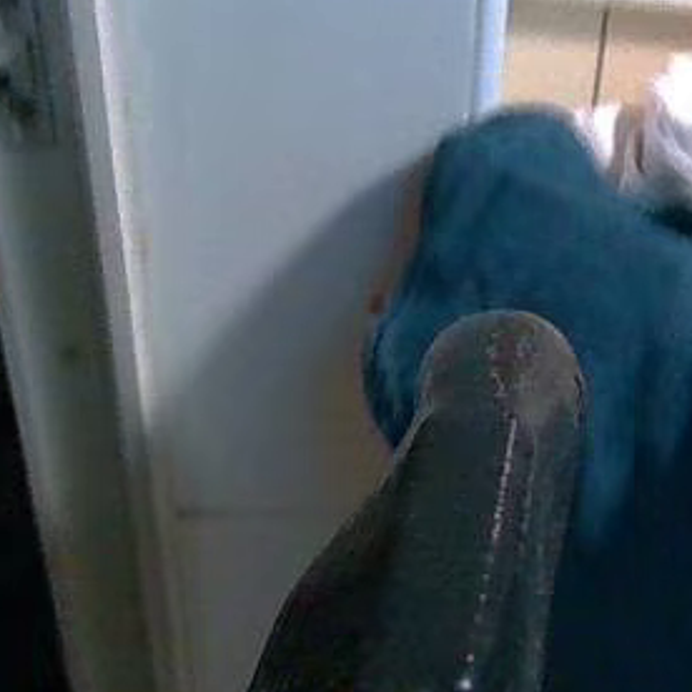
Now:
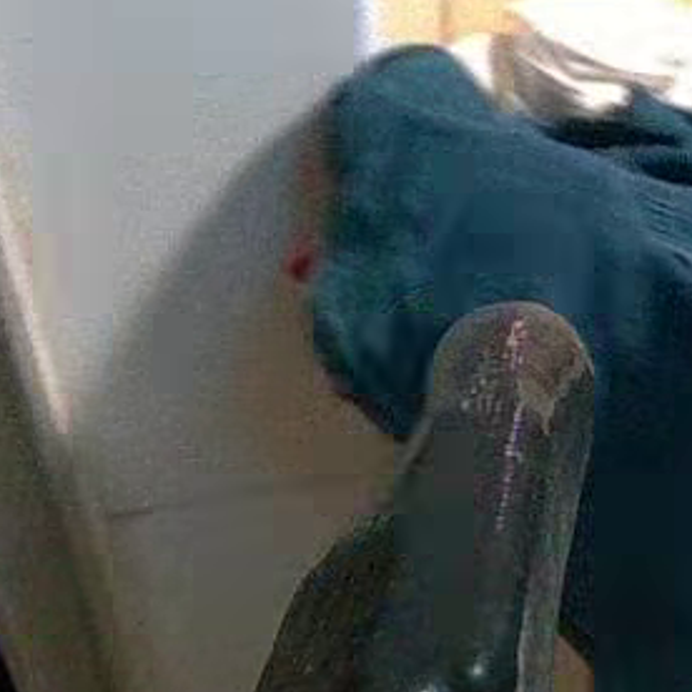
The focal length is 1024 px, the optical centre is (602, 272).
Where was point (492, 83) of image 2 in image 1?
[612, 156]
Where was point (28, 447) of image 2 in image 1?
[114, 436]
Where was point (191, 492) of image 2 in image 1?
[259, 506]
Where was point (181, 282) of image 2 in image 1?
[277, 300]
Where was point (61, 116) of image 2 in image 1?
[189, 127]
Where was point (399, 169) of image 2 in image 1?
[484, 225]
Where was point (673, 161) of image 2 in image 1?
out of view
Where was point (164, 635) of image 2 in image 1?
[214, 640]
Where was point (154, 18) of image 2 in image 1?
[286, 47]
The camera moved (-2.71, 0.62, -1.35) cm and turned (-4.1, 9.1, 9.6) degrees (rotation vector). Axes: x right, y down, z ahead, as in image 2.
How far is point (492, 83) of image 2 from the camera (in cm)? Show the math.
Same point in image 1: (612, 156)
Lens distortion: small
Corrected for the turn = (612, 156) rotated by (4.1, -9.1, -9.6) degrees = (422, 93)
Disparity in x = 422 - 492 = -70 px
Pixels from centre = 422 - 602 = -180 px
Depth = (focal length × move right - pixels from centre × move ahead) / disparity = (1024 × (-2.71) - (-180) × (-1.35)) / (-70) = (-2775.04 - 243) / (-70) = -3018.04 / (-70) = 43.1 cm
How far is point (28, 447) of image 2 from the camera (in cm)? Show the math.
Same point in image 1: (114, 436)
Lens distortion: small
Corrected for the turn = (114, 436) rotated by (4.1, -9.1, -9.6) degrees = (-63, 473)
Disparity in x = -63 - 28 = -91 px
Pixels from centre = -63 - 602 = -665 px
Depth = (focal length × move right - pixels from centre × move ahead) / disparity = (1024 × (-2.71) - (-665) × (-1.35)) / (-91) = (-2775.04 - 897.75) / (-91) = -3672.79 / (-91) = 40.4 cm
